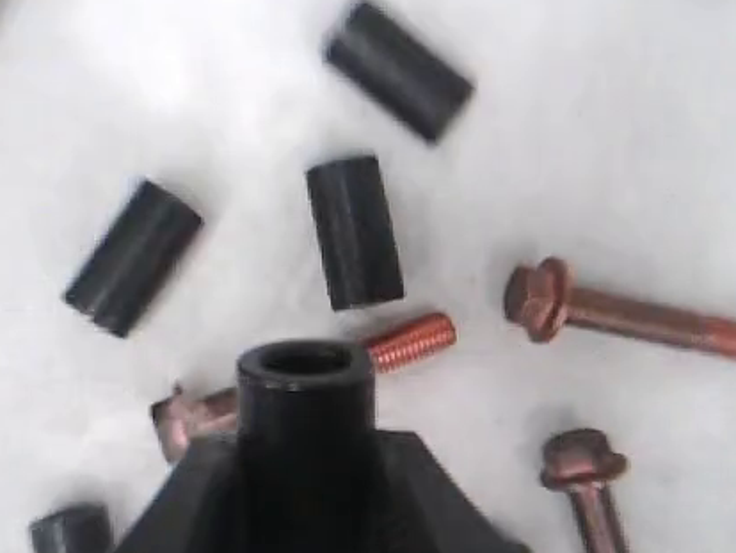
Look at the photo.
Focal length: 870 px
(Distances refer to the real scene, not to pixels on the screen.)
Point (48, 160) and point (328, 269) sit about 84 mm from each other.
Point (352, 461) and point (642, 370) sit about 172 mm from each other.
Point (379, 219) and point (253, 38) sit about 67 mm from each other.
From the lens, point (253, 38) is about 250 mm away.
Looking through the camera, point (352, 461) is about 106 mm away.
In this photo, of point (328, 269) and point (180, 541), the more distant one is point (328, 269).
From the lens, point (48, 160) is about 235 mm away.
